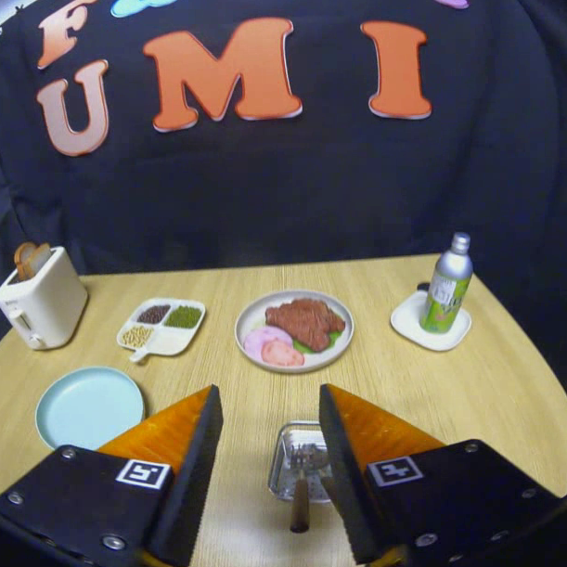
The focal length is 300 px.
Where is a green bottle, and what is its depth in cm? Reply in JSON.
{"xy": [454, 266], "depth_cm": 40.4}
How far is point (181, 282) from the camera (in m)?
0.762
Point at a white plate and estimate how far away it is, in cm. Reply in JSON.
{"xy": [251, 320], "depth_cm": 56.4}
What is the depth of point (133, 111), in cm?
61.1
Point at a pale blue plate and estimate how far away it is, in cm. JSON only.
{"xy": [91, 404], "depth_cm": 38.6}
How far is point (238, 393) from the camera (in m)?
0.419
